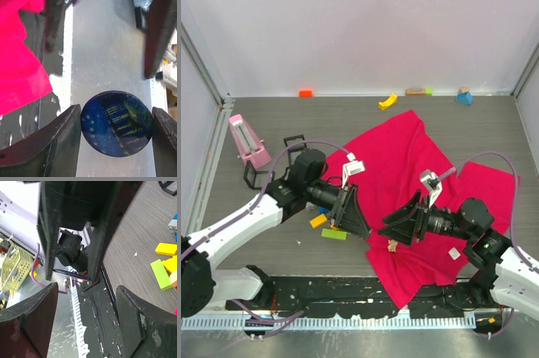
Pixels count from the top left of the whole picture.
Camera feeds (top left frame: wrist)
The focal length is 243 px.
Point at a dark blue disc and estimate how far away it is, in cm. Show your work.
Pixel: (116, 126)
Opposite edges: (116, 90), (116, 157)
Size in pixels = 157 - 90 = 67 px
Physical size ~ 3.7 cm
Distance = focal length * physical size / size in pixels = 243 * 3.7 / 67 = 13.4 cm
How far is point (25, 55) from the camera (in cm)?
36.2
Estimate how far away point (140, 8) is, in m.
0.746
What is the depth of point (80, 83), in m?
0.464
